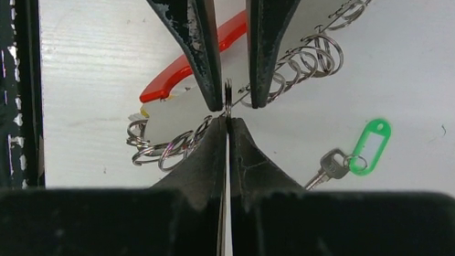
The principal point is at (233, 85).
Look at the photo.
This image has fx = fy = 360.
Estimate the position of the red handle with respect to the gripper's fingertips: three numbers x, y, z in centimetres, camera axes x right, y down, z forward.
(0.1, -5.4, 8.8)
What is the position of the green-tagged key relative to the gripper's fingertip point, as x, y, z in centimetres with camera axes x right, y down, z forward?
(10.9, 3.0, 12.8)
